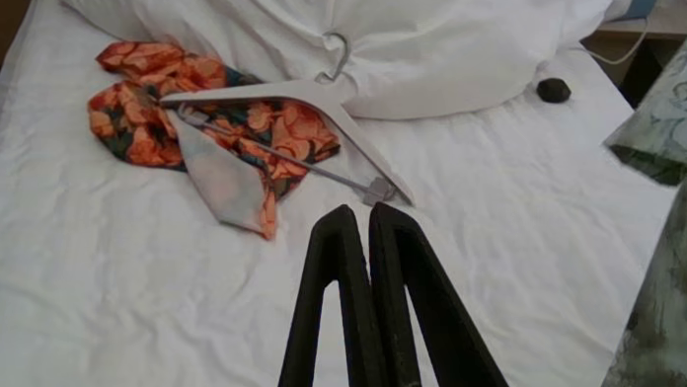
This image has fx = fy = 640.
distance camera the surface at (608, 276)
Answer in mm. 914 millimetres
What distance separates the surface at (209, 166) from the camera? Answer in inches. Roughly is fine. 37 inches
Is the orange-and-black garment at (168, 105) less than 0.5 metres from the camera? no
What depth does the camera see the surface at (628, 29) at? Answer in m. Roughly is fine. 1.71 metres
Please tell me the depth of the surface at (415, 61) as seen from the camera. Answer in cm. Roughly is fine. 107 centimetres
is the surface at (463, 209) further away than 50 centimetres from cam yes
